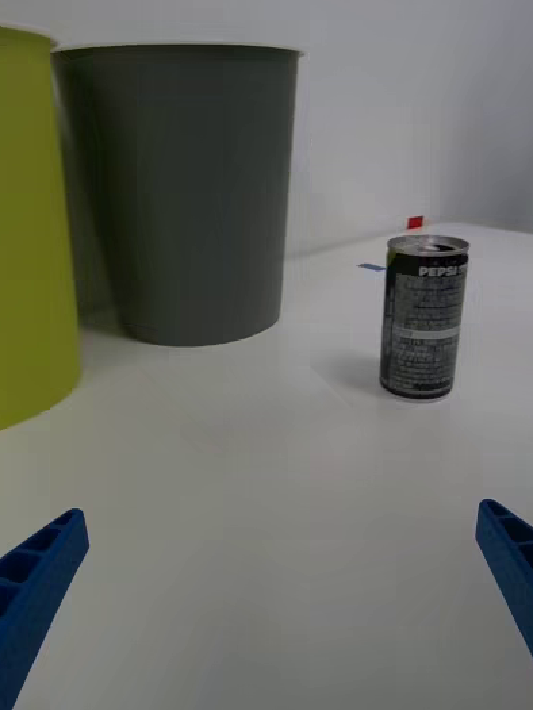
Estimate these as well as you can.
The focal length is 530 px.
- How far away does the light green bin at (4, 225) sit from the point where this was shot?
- approx. 31.2 cm
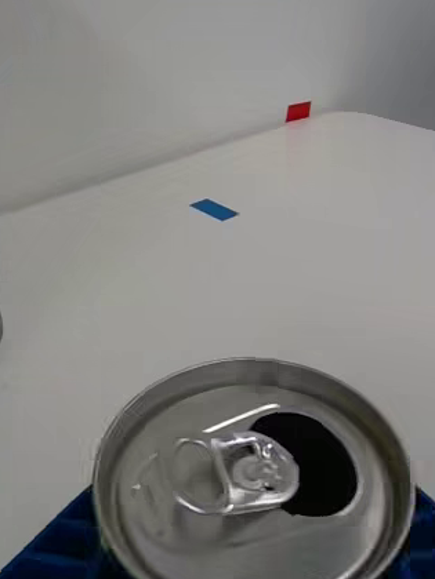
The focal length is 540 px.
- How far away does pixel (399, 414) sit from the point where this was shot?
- approx. 23.8 cm
